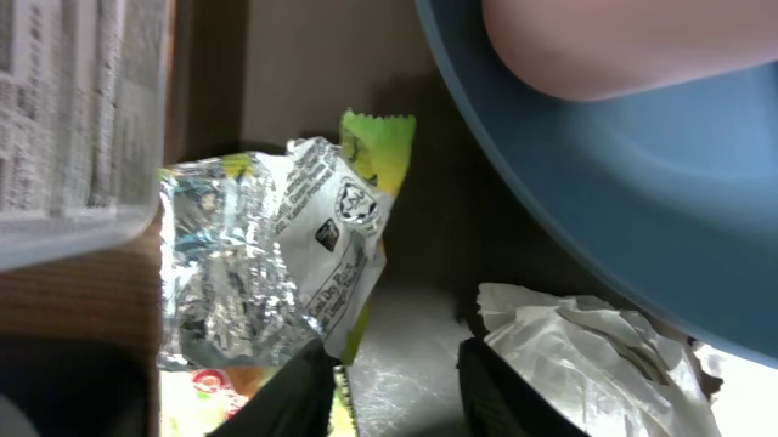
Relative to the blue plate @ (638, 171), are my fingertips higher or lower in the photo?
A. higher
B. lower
B. lower
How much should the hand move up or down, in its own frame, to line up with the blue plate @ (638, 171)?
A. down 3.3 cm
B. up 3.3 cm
B. up 3.3 cm
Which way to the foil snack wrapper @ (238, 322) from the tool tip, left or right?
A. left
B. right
A. left
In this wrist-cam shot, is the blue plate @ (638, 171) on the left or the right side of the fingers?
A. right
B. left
A. right
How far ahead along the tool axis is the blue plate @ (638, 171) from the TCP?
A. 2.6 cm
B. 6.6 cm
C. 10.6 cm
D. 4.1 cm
D. 4.1 cm
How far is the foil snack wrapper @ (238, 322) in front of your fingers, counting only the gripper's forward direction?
1.1 cm
